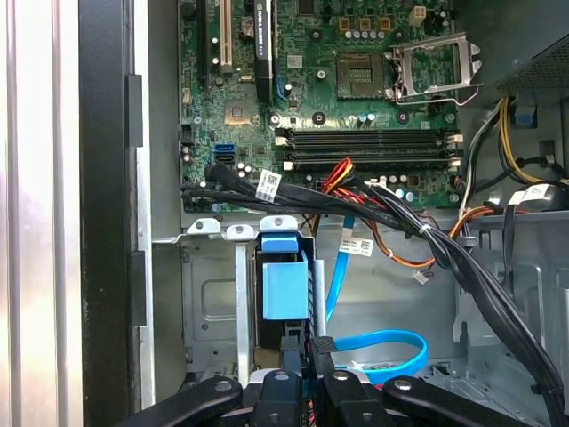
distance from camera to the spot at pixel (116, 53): 15 centimeters
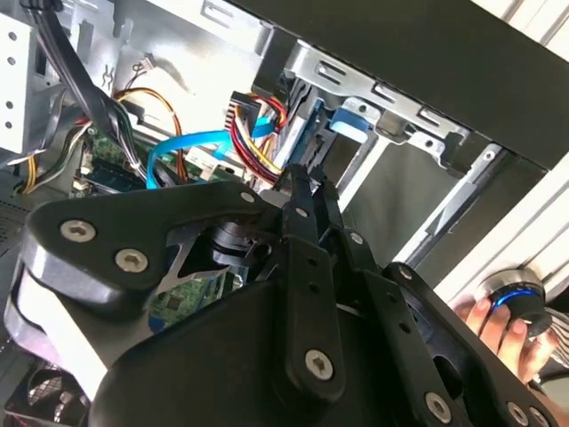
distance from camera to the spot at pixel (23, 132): 16 centimeters
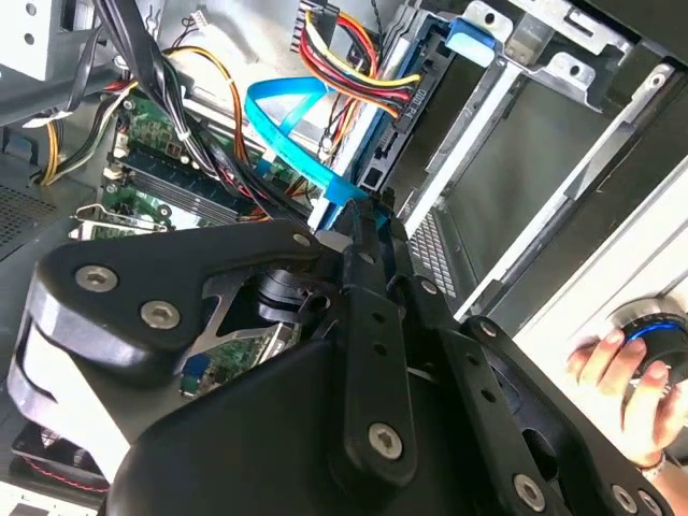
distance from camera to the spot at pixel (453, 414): 8 centimeters
